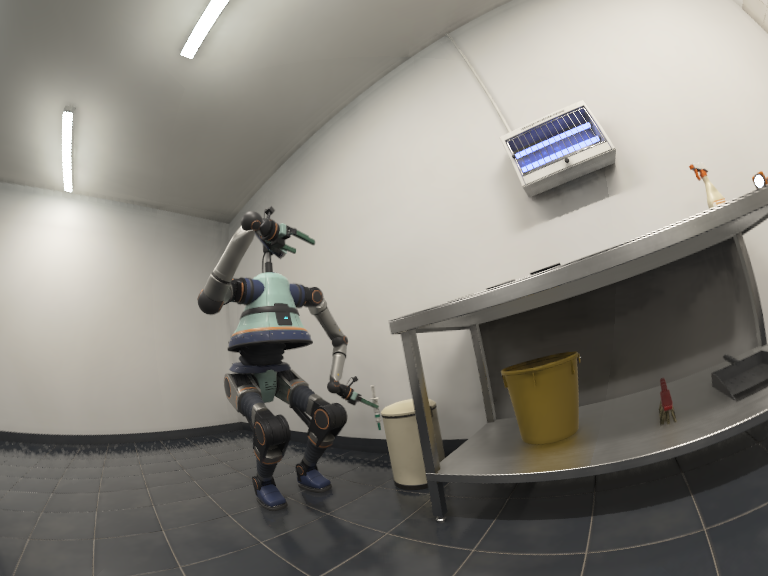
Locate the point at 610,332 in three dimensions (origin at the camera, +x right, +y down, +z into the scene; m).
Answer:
(0.946, 0.186, 0.969)

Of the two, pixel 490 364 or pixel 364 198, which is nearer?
pixel 490 364

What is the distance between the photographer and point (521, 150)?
4.144 feet

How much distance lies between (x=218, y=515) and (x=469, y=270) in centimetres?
163.1

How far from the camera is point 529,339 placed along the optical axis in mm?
1203

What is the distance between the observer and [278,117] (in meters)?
2.172

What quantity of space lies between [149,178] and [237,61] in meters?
1.717

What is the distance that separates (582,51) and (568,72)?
0.677 feet

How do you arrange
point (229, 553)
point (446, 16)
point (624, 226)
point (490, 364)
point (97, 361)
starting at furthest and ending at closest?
point (97, 361)
point (446, 16)
point (490, 364)
point (624, 226)
point (229, 553)

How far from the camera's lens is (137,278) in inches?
97.52

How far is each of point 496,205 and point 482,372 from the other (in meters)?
0.810

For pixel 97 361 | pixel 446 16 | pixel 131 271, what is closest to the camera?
pixel 446 16

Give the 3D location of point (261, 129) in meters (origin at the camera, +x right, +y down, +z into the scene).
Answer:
(-1.112, -1.439, 2.251)

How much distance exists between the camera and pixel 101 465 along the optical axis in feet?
3.631

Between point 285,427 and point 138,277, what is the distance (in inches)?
114.40

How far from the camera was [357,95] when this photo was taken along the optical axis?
2.127m

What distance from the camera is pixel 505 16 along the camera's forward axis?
129.4 centimetres

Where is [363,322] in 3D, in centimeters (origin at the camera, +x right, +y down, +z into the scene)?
(-12.9, 21.8, 185.0)

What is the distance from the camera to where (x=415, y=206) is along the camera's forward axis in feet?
5.486

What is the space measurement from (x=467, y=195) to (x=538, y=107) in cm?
65.2

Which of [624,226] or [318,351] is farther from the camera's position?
[318,351]

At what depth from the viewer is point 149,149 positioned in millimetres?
1954

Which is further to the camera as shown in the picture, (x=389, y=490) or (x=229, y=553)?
(x=389, y=490)
